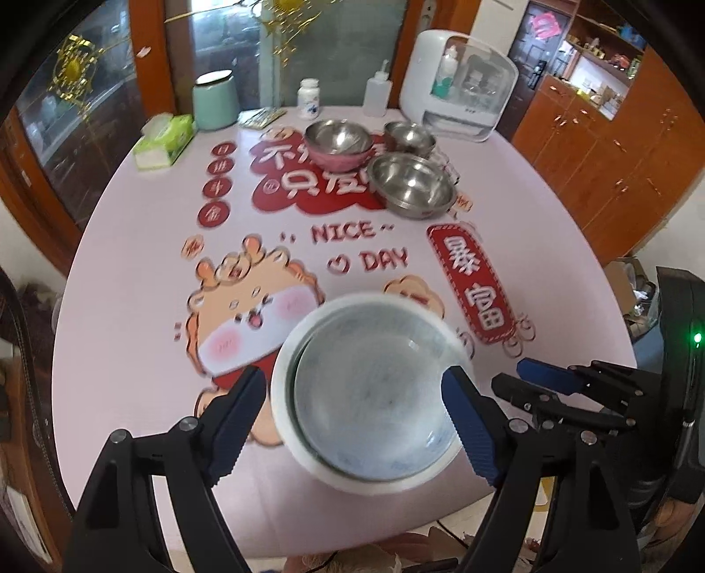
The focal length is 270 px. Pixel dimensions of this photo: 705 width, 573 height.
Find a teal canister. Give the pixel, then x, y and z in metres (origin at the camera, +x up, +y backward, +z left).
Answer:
[216,102], at (0.442, -0.434, 0.301)

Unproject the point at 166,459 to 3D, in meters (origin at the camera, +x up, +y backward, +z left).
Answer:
(-0.048, -0.056, 0.054)

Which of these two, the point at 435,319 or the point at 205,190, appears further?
the point at 205,190

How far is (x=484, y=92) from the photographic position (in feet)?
1.63

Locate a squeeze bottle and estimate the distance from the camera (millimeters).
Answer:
[377,95], 542 millimeters

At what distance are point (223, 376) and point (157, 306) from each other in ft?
0.45

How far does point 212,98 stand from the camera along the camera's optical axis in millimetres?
422

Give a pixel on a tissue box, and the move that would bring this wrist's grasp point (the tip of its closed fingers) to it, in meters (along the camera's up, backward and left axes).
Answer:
(163,141), offset (0.354, -0.252, 0.381)

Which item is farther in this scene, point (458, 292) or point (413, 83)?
point (413, 83)

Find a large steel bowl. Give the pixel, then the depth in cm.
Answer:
(412, 185), 44.6 cm

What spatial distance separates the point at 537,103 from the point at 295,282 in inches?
96.36

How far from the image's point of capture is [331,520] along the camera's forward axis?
0.21 meters

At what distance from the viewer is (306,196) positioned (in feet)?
1.36

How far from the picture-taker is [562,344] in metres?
0.35

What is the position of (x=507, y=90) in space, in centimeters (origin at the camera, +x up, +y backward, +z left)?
(54.9, -46.3, -41.3)

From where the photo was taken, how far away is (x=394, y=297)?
1.068 ft

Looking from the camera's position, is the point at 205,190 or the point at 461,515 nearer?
the point at 461,515

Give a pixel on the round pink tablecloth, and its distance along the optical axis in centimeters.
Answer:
[132,287], 29.9 centimeters

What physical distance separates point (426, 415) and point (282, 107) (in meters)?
0.80

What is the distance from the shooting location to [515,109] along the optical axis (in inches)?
78.64

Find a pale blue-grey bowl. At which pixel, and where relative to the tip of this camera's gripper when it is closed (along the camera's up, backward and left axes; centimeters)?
(370,397), offset (-6.9, -14.3, -2.2)

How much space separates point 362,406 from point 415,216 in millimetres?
294

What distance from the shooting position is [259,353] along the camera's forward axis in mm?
290
